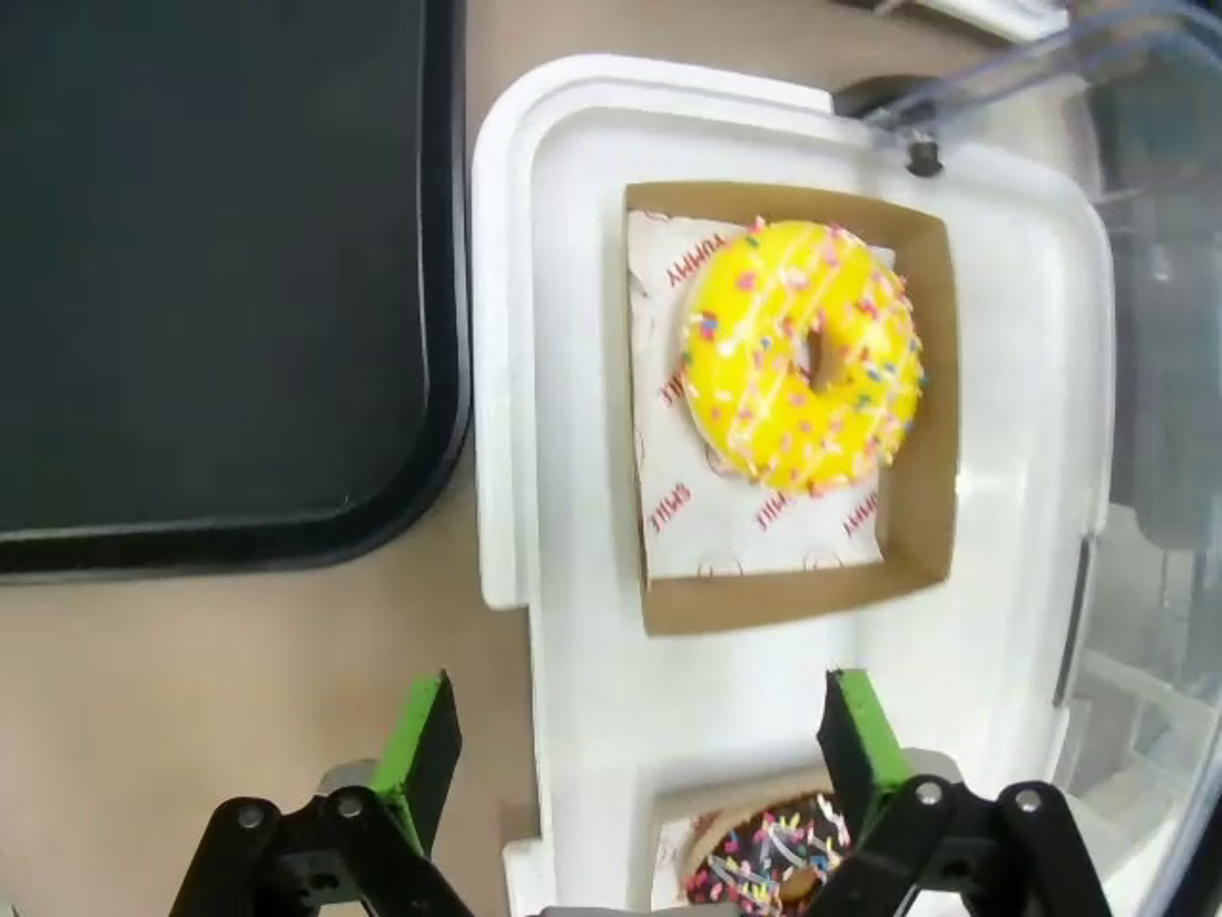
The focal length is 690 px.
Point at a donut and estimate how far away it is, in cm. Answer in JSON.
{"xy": [791, 281], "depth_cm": 20.7}
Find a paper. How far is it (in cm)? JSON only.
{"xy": [711, 524], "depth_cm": 25.1}
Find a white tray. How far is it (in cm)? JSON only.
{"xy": [638, 717], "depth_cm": 25.5}
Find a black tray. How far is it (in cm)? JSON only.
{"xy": [235, 386], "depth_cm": 20.5}
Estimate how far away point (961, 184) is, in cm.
25.5
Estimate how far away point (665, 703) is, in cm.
25.7
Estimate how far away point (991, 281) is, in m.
0.274
